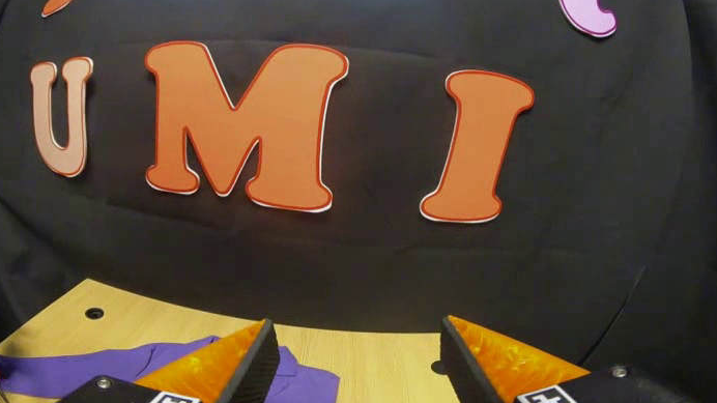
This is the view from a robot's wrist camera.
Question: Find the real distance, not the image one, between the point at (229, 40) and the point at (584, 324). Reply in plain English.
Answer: The distance is about 109.1 centimetres.

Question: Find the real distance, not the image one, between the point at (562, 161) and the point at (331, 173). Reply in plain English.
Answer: The distance is about 41.9 centimetres.

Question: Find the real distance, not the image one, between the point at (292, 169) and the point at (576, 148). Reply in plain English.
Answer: The distance is about 51.0 centimetres.

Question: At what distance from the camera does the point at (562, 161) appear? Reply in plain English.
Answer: The depth is 52.5 centimetres.

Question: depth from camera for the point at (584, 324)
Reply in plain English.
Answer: 69.9 centimetres.

